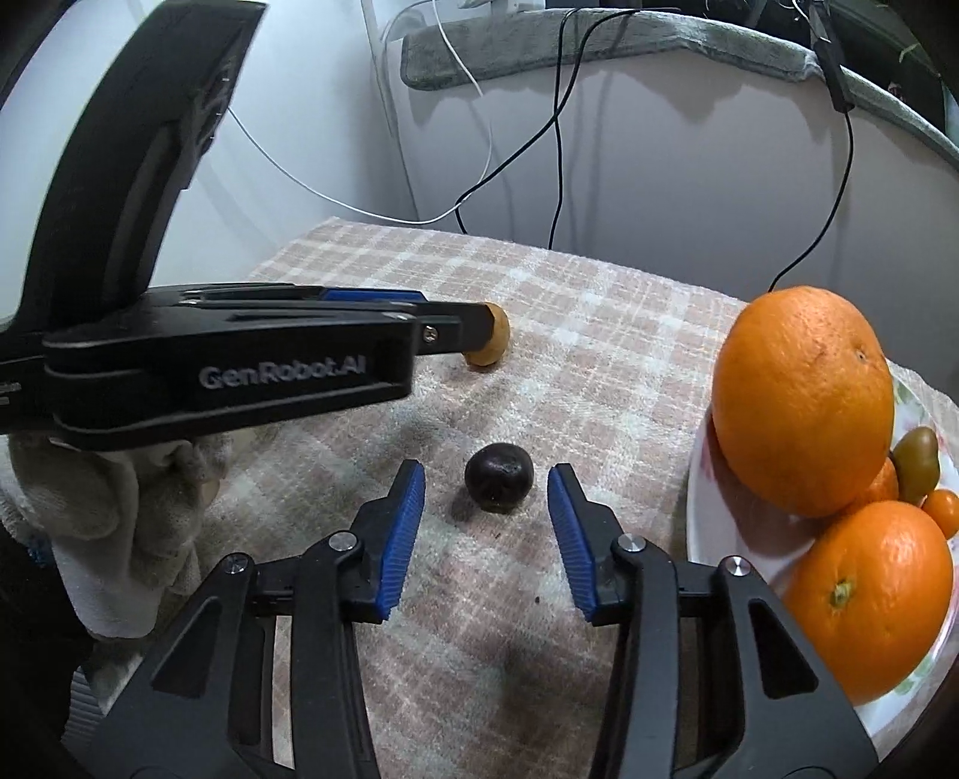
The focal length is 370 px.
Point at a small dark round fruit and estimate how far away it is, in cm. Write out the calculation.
Pixel: (499, 486)
Endpoints: (474, 502), (525, 451)
Size in pixels = sqrt((525 - 474)^2 + (502 - 451)^2) = 72 px
Real size ≈ 2.6 cm
Depth = focal length * real size / size in pixels = 370 * 2.6 / 72 = 13.4 cm
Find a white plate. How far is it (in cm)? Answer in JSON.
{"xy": [699, 510], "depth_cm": 9.1}
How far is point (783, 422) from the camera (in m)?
0.07
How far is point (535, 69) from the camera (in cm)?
26.6
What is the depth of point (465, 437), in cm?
15.9
